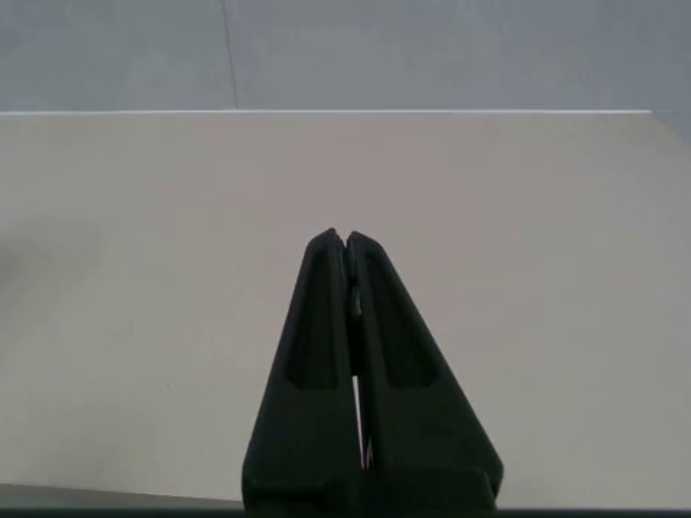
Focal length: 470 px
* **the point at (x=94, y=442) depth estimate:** 29.3 centimeters
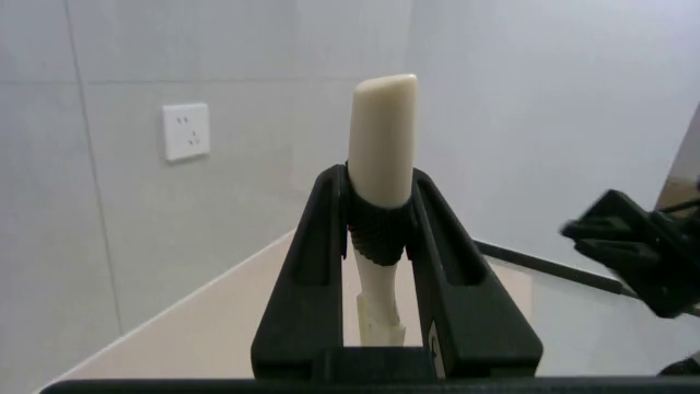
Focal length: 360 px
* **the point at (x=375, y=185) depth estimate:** 9.3 centimeters
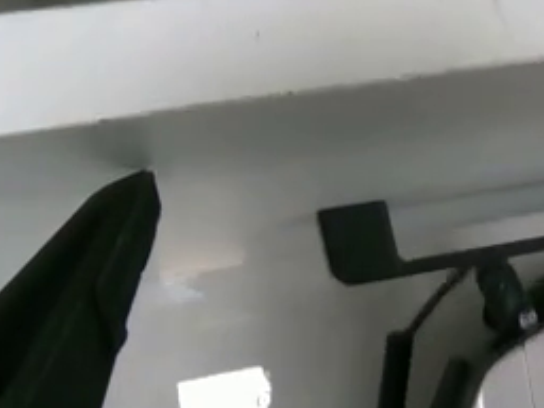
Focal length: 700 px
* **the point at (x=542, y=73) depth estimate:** 10.4 centimeters
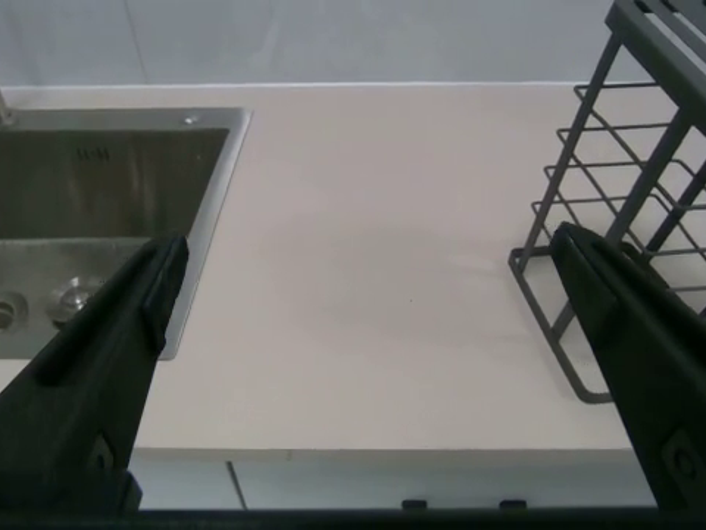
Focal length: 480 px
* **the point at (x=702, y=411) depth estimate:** 7.9 centimeters
